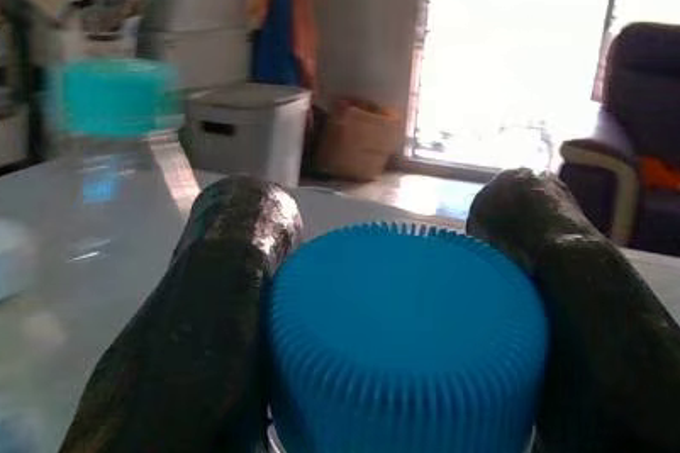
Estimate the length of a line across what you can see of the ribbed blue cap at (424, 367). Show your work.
Real size ~ 2.6 cm
Opposite edges: (273, 367), (543, 367)
Apparent size = 543 - 273 = 270 px
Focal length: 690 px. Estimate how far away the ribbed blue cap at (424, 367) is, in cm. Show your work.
Depth = focal length * real size / apparent size = 690 * 2.6 / 270 = 6.6 cm
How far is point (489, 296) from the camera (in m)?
0.071
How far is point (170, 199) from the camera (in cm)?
18.3
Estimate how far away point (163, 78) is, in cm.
18.4
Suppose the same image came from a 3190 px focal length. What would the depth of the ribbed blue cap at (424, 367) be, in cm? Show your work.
Depth = focal length * real size / apparent size = 3190 * 2.6 / 270 = 30.7 cm
